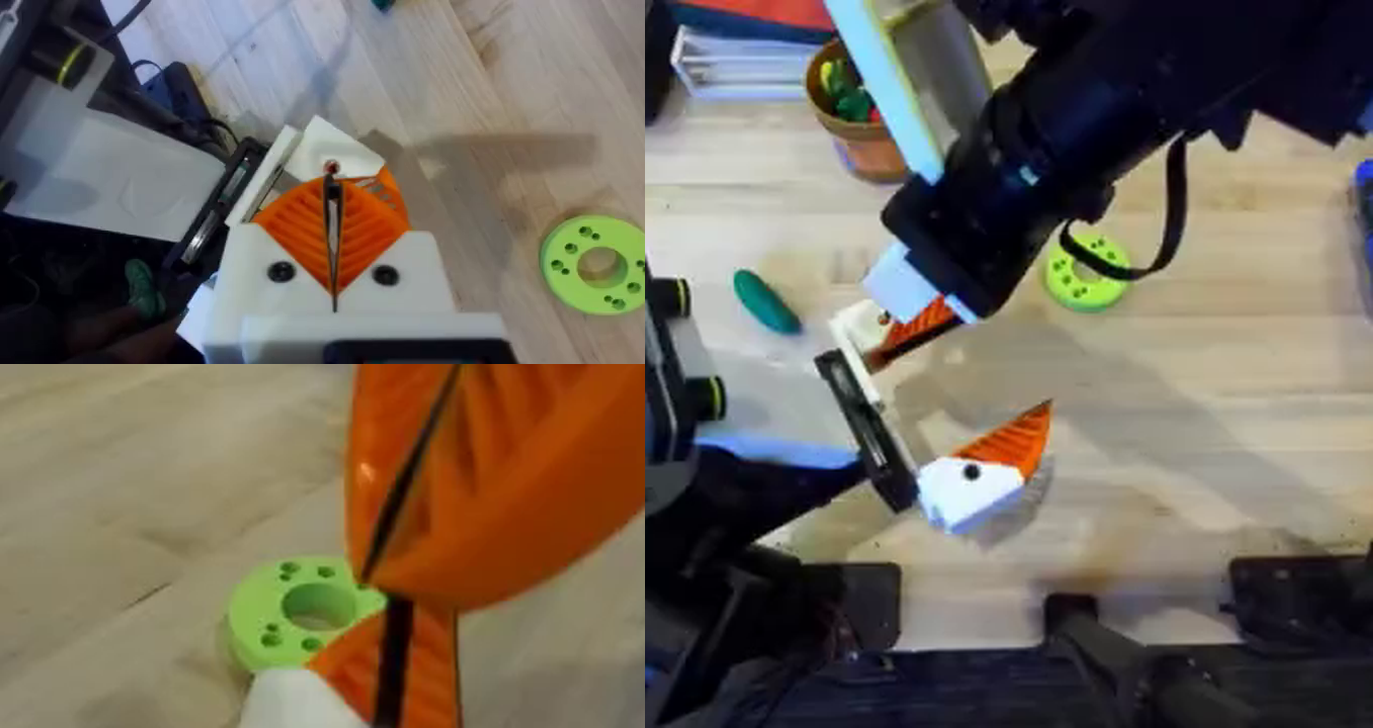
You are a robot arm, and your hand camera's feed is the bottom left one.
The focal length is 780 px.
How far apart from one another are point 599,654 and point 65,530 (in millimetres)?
309

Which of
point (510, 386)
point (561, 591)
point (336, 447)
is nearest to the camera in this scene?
point (510, 386)

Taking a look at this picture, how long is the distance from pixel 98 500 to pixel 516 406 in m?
0.430

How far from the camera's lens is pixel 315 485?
53.5 cm

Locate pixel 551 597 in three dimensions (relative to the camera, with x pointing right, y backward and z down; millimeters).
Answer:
(137, -453, 31)

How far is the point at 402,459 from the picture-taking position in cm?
12.4

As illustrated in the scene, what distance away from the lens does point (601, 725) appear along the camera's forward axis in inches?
14.64

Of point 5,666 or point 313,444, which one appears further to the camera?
point 313,444

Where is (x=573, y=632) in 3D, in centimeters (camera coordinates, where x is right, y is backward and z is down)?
(14.2, -42.9, 4.9)

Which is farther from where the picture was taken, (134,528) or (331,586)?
(134,528)

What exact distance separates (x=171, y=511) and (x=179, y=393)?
6.28 inches

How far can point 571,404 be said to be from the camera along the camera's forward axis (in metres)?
0.093

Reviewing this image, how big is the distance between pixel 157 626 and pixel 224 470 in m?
0.156

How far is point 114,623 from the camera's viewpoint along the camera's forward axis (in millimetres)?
414

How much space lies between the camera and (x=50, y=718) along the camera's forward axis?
1.193ft

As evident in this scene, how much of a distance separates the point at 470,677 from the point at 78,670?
0.615 ft

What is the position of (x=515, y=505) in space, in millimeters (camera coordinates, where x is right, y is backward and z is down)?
(25, -99, -5)

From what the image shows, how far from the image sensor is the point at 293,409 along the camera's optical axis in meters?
0.619

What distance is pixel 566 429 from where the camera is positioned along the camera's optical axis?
0.093 meters

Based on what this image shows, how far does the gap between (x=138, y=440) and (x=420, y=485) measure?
18.60 inches

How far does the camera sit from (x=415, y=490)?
0.378ft

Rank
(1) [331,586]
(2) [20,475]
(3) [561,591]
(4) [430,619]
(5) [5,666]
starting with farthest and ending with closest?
(2) [20,475]
(3) [561,591]
(1) [331,586]
(5) [5,666]
(4) [430,619]

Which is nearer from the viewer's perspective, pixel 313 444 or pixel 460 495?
pixel 460 495
